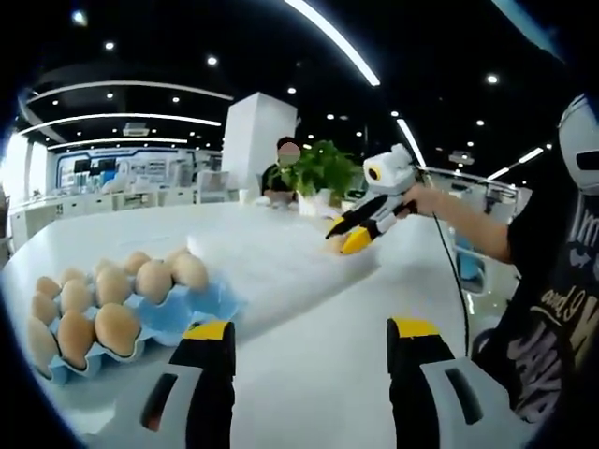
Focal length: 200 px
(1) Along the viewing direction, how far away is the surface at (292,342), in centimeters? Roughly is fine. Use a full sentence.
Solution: The surface at (292,342) is at a depth of 16 cm.
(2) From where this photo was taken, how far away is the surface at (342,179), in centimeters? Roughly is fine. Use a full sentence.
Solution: The distance between the lens and the surface at (342,179) is 81 cm.
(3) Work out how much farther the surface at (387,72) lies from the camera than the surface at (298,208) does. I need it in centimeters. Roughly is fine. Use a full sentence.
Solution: Compared with the surface at (298,208), the surface at (387,72) is farther from the lens by 117 cm.
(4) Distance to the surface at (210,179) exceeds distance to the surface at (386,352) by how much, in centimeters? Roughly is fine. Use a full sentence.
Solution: The front-to-back separation from the surface at (386,352) back to the surface at (210,179) is 263 cm.
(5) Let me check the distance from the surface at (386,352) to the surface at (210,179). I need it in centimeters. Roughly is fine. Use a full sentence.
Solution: The real-world distance between the surface at (386,352) and the surface at (210,179) is approximately 319 cm.
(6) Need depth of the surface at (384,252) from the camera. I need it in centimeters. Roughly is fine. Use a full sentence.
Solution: The distance from the camera to the surface at (384,252) is 46 cm.
